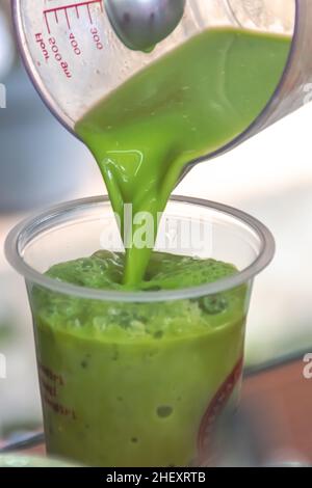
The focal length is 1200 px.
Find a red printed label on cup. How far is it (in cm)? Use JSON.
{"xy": [215, 413], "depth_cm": 43.0}
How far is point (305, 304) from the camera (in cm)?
58.1
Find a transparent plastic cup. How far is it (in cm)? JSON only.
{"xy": [138, 336], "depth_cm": 41.0}
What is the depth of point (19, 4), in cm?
43.9
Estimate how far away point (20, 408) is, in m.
0.53
